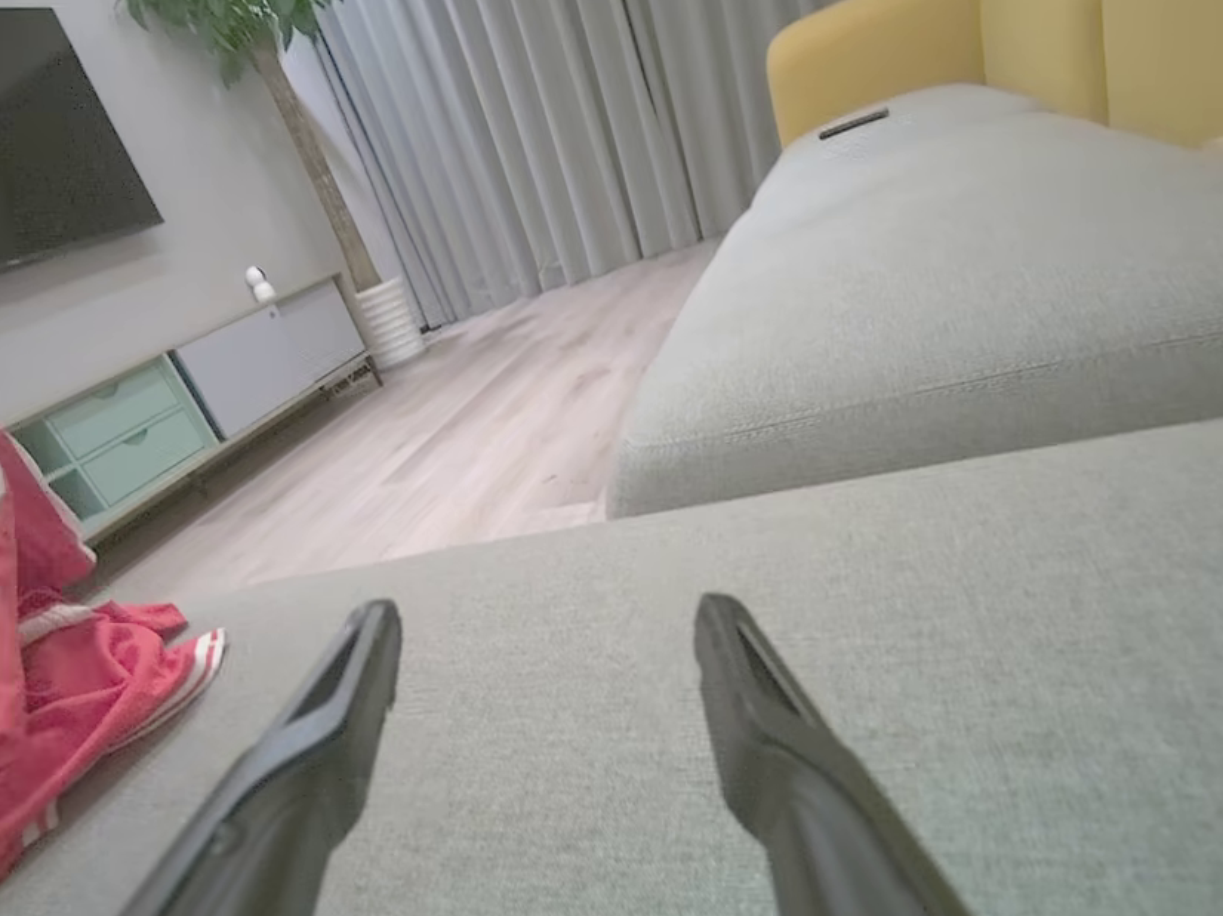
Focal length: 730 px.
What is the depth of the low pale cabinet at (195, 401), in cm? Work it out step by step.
Real size: about 34.7 cm
Edge pixels: (170, 351), (221, 453)
Size in pixels = sqrt((221 - 170)^2 + (453 - 351)^2) = 114 px
Depth = focal length * real size / size in pixels = 730 * 34.7 / 114 = 222.2 cm
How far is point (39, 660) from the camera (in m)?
0.360
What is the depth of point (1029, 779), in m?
0.163
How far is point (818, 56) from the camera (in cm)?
227.6
